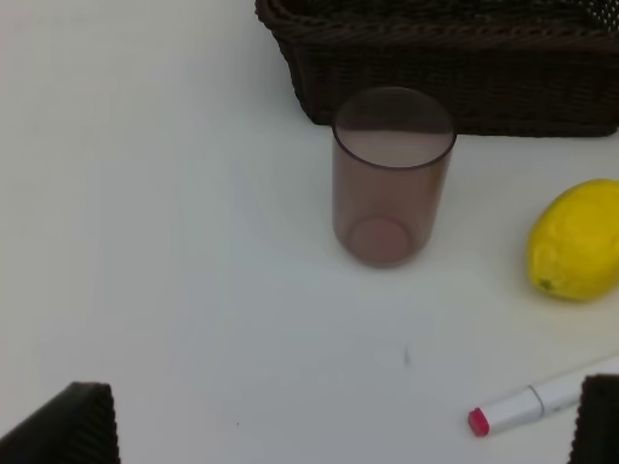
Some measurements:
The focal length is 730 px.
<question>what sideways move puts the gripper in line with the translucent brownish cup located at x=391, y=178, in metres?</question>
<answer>My estimate is 0.033 metres right.</answer>
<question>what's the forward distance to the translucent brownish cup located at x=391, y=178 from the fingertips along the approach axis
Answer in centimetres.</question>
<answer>25.9 centimetres forward.</answer>
